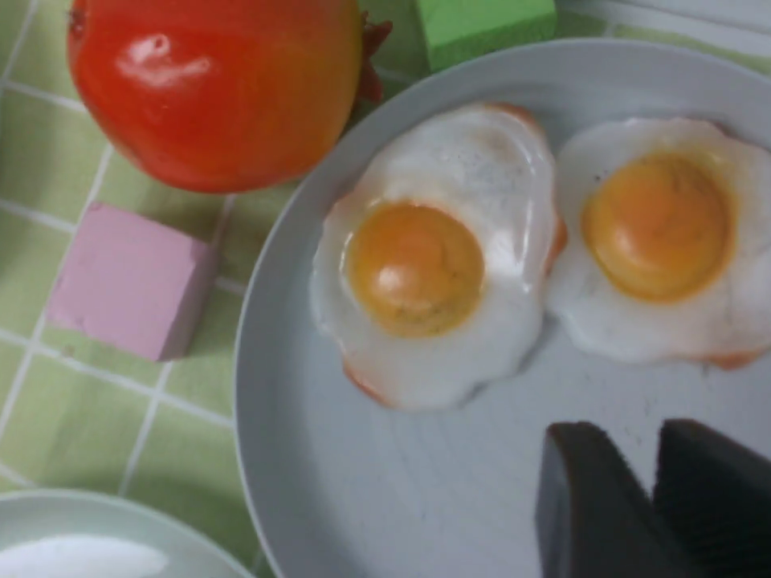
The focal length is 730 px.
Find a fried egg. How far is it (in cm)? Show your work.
Position in the image: (441, 243)
Edges: (320, 328), (554, 200)
Apparent span = sqrt((554 - 320)^2 + (328 - 200)^2) = 267 px
Actual span: about 7.6 cm
Distance = focal length * actual span / apparent span = 730 * 7.6 / 267 = 20.8 cm
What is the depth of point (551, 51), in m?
0.203
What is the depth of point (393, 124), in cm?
21.1
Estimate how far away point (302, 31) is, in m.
0.170
